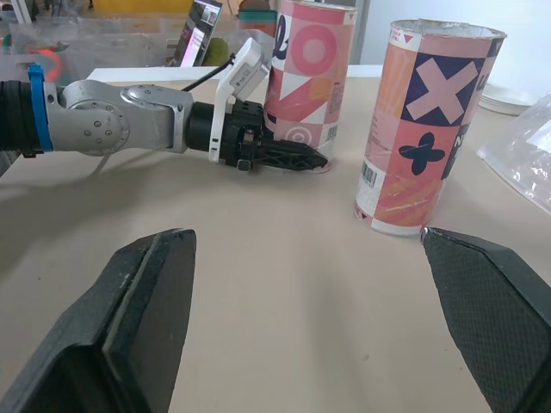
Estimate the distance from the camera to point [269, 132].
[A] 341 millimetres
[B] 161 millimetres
[A] 341 millimetres
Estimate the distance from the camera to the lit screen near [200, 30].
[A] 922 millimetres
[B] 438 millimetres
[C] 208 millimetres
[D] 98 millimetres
[A] 922 millimetres
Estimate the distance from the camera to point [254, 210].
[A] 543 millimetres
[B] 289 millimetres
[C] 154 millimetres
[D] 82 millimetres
[B] 289 millimetres
